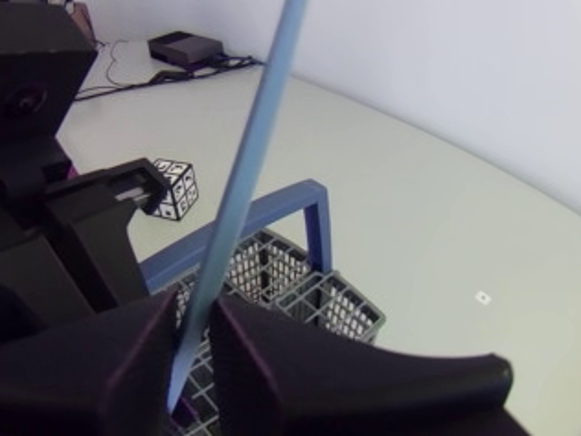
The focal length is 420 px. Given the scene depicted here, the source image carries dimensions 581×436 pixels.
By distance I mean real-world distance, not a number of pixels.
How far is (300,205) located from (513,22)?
503mm

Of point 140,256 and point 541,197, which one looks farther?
point 541,197

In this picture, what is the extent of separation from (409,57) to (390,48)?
44mm

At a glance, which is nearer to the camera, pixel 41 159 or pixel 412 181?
pixel 41 159

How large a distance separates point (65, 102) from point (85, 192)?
3.6cm

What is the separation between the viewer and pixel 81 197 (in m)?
0.136

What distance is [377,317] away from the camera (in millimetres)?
305

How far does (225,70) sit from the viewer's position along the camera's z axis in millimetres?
1004

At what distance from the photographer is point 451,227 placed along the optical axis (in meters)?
0.549

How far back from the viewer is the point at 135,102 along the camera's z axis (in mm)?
899

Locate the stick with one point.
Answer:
[260,120]

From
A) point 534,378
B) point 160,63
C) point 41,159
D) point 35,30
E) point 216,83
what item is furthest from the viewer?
point 160,63

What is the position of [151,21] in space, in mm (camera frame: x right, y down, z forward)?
(-494, -738, 1375)

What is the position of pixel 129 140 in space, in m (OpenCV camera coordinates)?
(-0.310, -0.150, 0.760)

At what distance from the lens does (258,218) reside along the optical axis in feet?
0.805

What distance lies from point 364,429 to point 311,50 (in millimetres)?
922

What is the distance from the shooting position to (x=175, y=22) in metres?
1.257

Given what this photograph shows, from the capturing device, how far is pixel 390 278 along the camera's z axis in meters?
0.486
